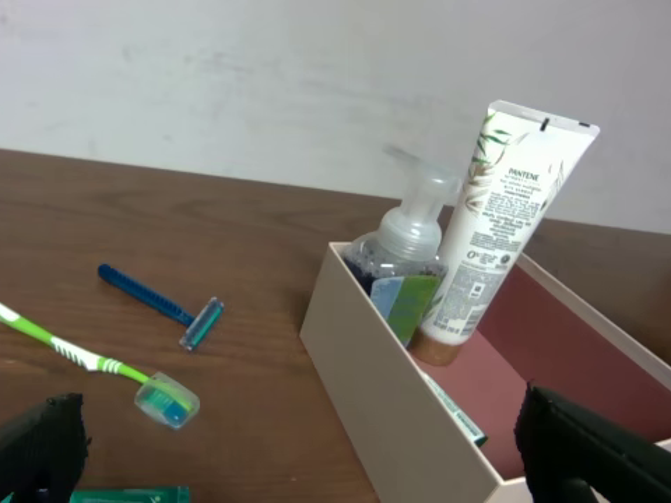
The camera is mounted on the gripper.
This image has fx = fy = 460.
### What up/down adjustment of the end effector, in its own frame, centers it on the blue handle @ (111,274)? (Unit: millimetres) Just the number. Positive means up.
-111

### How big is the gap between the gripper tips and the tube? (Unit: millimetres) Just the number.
277

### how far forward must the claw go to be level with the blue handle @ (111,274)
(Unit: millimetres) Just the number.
262

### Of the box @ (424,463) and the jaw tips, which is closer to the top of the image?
the jaw tips

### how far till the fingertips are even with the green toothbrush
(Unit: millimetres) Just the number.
144

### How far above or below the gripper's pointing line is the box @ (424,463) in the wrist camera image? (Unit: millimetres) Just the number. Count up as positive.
-123

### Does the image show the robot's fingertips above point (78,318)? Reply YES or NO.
NO

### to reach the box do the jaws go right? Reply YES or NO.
YES

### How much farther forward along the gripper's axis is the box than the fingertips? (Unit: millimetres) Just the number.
87

